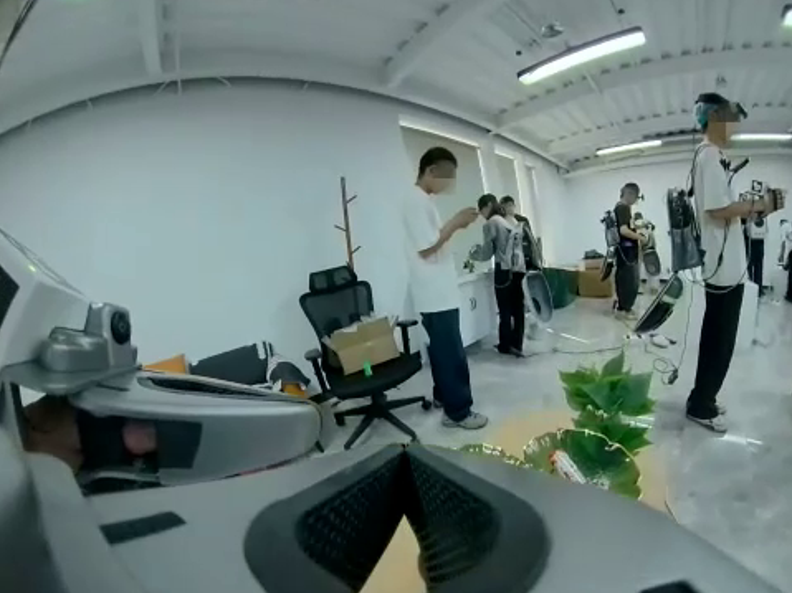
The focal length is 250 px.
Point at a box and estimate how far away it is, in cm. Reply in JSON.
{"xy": [367, 341], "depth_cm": 141.6}
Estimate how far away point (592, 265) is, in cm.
362.9
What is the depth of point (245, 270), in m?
1.575
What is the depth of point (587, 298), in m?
3.643
